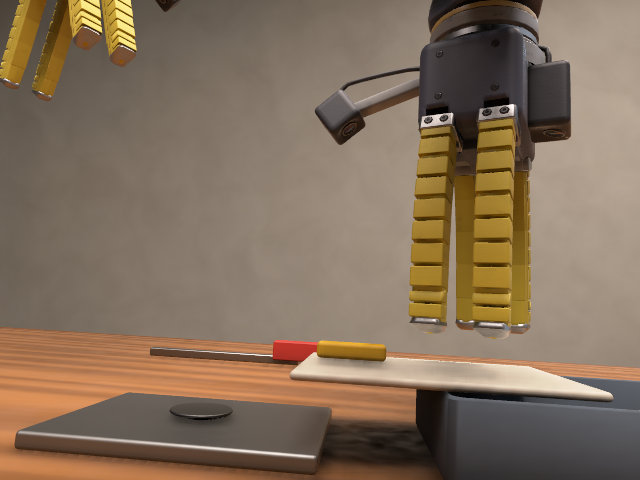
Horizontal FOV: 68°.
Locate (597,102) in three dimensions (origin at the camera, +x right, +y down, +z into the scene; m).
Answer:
(2.115, -1.048, 3.634)

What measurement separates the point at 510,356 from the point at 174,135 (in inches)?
121.71

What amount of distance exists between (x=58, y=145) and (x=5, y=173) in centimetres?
49.9

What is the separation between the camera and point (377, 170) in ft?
12.132

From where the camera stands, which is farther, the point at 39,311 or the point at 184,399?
the point at 39,311

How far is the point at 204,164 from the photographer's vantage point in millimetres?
3824

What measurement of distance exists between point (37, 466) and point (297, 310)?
11.266 feet

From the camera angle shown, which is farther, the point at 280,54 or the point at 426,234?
the point at 280,54

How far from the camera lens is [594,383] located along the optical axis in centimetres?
28.1

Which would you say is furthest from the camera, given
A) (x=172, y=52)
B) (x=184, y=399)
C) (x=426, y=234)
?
(x=172, y=52)

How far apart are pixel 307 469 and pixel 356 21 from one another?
164.07 inches

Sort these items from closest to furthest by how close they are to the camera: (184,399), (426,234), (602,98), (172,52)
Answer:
1. (426,234)
2. (184,399)
3. (602,98)
4. (172,52)

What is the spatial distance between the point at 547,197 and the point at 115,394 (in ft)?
12.272

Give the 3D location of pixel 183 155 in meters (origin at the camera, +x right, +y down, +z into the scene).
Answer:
(-1.102, -0.682, 3.850)

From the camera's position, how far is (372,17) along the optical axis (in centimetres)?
389.2

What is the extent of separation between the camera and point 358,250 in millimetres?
3618

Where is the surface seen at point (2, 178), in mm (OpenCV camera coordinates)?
(-2633, -510, 3953)

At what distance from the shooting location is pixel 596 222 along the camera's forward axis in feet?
11.491

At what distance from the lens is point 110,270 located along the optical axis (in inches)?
147.93

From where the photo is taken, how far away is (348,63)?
12.630 feet

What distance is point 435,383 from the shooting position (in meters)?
0.194

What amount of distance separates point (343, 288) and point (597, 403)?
10.879 ft
